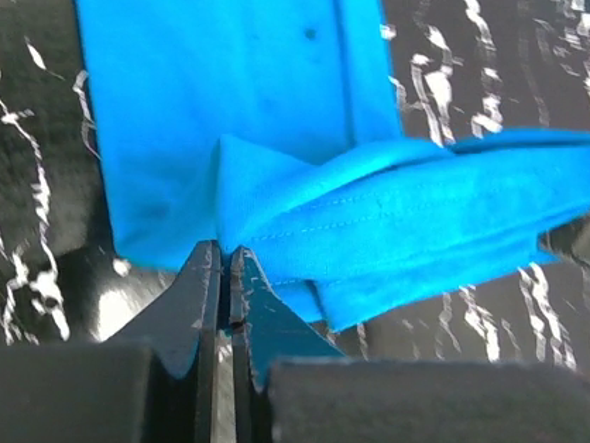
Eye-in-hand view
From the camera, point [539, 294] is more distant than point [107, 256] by 5 inches.
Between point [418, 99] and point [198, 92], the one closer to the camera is point [198, 92].
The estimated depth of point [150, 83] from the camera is 9 inches.
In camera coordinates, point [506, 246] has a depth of 8 inches.
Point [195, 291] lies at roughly 4 inches from the camera.
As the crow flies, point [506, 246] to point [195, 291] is 5 inches.
